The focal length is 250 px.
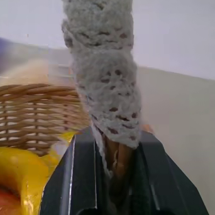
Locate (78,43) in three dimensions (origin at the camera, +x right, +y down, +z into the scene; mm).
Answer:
(-7, -16, 62)

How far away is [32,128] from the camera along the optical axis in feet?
0.830

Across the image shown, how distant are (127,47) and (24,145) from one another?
0.710ft

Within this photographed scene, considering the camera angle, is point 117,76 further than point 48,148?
No

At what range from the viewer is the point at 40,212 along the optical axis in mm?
55

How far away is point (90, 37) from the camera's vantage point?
0.062 metres

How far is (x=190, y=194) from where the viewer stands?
2.42 inches

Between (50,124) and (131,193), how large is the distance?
19.9 cm

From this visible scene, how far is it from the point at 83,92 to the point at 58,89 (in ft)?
0.647

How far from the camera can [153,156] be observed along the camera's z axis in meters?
0.066

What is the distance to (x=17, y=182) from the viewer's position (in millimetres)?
193

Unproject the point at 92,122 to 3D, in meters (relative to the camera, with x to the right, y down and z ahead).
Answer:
(-0.004, 0.004, 0.066)

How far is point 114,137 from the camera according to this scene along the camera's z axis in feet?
0.209

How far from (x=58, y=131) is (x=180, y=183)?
208 millimetres

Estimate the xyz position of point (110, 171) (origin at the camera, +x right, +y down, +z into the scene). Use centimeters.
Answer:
(0.1, 1.7, 6.7)

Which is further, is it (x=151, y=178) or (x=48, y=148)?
(x=48, y=148)

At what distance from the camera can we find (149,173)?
6.1 cm

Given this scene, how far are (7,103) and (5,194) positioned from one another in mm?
92

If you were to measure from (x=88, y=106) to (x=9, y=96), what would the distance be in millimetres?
199

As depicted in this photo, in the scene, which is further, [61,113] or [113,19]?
[61,113]

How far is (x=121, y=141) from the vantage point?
0.211 feet
